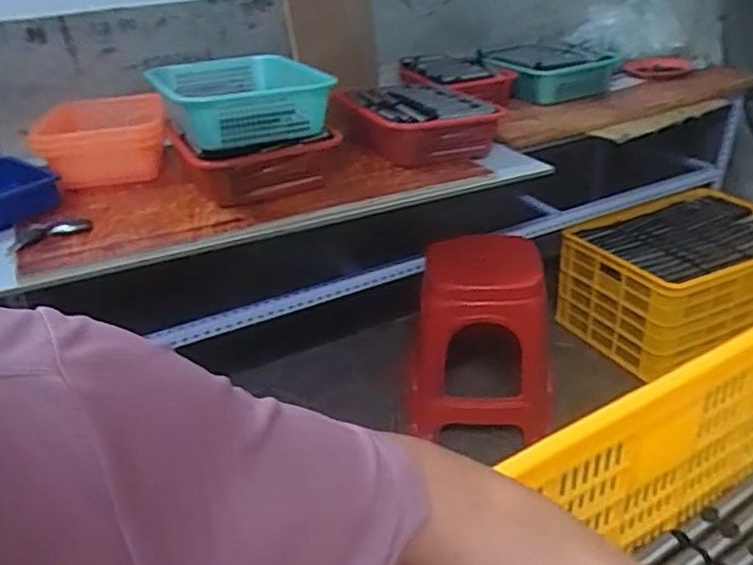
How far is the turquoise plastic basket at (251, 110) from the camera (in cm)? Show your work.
Edges: (163, 104), (337, 82)
Real size ≈ 34.5 cm
Size in pixels = √((337 - 163)² + (104 - 82)²) = 175 px
Focal length ≈ 650 px
Distance from the camera = focal length × real size / size in pixels = 650 × 34.5 / 175 = 128.1 cm
